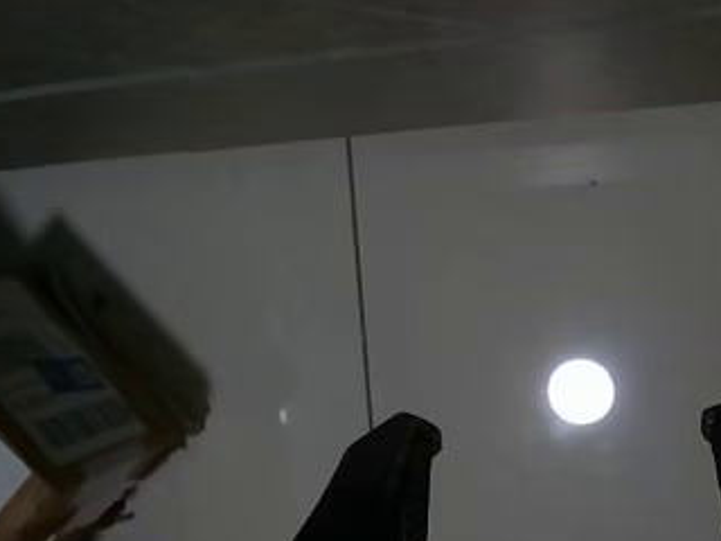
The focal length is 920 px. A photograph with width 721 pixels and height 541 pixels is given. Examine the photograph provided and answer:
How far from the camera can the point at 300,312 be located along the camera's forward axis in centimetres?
70.2

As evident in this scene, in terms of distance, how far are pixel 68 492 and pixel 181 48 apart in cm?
36.4

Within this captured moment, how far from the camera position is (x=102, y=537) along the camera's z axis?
0.793m

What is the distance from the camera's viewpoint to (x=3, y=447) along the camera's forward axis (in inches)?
23.25

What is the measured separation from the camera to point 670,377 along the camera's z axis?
1.971 ft

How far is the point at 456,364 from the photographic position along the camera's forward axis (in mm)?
656

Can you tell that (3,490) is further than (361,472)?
Yes

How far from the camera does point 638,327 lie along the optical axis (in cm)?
60.5

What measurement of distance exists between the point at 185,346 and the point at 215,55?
436 millimetres

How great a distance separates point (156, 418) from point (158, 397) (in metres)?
0.030

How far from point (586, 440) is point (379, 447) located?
565 millimetres

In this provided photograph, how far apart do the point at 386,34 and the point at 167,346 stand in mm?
484

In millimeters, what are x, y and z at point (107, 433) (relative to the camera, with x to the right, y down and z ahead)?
(-171, 113, 650)

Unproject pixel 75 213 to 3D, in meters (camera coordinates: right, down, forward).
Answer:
(-0.224, -0.044, 0.775)

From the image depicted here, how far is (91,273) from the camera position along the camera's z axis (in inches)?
30.44

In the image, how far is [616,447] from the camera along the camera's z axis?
0.619 meters

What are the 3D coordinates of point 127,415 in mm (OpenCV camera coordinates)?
(-164, 105, 679)

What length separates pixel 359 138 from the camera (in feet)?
2.195

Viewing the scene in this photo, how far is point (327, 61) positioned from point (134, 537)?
1.822ft
